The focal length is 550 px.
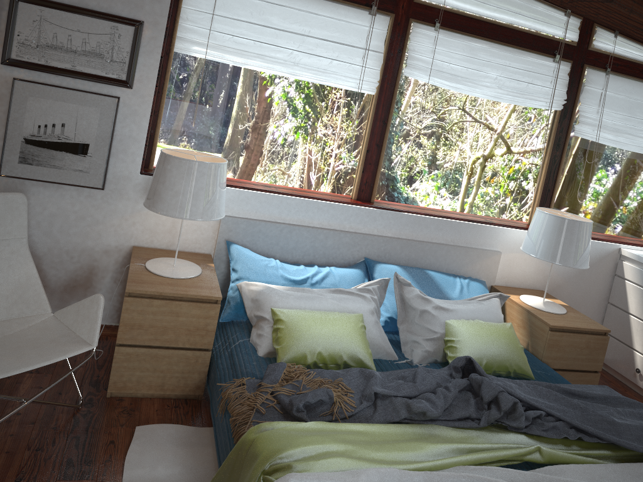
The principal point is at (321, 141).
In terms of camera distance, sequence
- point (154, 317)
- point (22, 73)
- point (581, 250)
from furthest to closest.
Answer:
point (581, 250)
point (22, 73)
point (154, 317)

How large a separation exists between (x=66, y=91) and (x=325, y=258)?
67.3 inches

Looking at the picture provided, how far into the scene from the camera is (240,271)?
2903 mm

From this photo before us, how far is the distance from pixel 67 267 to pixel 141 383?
0.83m

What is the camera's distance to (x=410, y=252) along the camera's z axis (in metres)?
3.45

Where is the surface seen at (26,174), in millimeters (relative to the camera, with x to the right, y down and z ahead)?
(-1502, 169, 2791)

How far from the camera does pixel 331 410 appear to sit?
2081 mm

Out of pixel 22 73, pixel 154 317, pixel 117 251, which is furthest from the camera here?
pixel 117 251

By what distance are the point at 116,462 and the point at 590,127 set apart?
3.46m

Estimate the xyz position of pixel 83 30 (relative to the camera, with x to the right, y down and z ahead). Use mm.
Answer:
(-1203, -563, 2772)

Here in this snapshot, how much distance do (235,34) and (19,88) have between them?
1.14 meters

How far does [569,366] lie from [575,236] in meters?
0.74

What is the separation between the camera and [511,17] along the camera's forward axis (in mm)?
3598

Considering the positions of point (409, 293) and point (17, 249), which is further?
point (409, 293)

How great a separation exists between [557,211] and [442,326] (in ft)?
4.12

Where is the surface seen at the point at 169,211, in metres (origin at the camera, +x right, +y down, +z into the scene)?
(-0.71, 0.33, 2.56)

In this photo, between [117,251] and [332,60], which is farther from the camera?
[332,60]

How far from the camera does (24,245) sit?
2.55 meters

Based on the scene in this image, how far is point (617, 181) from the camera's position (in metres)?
4.05

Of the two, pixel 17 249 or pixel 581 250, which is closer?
pixel 17 249

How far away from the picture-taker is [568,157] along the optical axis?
390 cm

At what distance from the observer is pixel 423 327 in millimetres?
2852

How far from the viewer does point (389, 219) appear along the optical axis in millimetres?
3419
